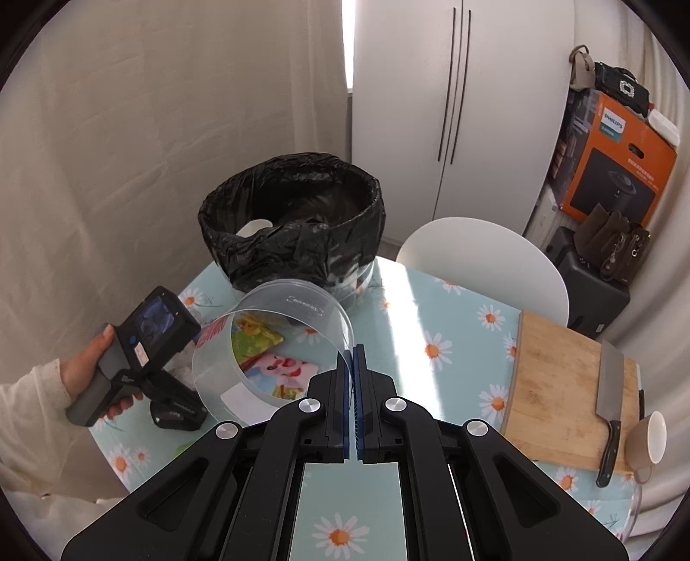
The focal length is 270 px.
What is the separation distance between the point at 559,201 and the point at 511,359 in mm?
839

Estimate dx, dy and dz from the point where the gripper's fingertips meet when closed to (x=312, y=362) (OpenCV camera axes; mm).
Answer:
(-45, 70, 234)

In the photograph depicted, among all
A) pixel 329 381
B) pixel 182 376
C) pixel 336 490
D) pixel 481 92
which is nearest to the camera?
pixel 329 381

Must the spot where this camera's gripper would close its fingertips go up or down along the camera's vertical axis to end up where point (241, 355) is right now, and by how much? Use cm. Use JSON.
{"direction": "down", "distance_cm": 5.5}

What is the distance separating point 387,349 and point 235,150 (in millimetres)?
687

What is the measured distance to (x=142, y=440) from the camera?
0.259 metres

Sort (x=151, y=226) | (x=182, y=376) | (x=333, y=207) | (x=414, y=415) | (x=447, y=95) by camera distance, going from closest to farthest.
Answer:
1. (x=414, y=415)
2. (x=182, y=376)
3. (x=333, y=207)
4. (x=151, y=226)
5. (x=447, y=95)

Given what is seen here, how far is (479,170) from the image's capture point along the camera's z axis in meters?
1.040

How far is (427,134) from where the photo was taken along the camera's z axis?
104.8cm

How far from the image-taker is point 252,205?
1.359 ft

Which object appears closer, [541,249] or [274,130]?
[274,130]

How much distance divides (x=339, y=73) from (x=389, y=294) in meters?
1.080

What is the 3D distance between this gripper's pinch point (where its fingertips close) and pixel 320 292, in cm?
4.1

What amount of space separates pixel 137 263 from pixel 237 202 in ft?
1.215

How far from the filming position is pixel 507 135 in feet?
2.800

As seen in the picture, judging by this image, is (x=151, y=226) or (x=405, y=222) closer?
(x=151, y=226)

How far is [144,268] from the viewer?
0.533 m

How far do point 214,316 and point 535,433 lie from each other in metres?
0.533

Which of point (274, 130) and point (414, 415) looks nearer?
point (414, 415)

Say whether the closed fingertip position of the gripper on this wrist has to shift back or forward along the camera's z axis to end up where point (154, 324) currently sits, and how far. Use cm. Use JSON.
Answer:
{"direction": "forward", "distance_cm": 10.3}

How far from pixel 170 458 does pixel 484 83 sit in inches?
57.06

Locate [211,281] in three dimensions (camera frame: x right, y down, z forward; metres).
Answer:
(-0.254, -0.012, 0.468)

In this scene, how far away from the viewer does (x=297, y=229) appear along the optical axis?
0.237 metres

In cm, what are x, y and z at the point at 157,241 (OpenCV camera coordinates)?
(-47.2, -11.7, 54.6)

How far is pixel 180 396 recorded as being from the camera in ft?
0.792

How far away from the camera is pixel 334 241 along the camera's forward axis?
26.4cm

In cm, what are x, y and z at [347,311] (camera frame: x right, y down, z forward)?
(0.5, 3.8, 42.0)
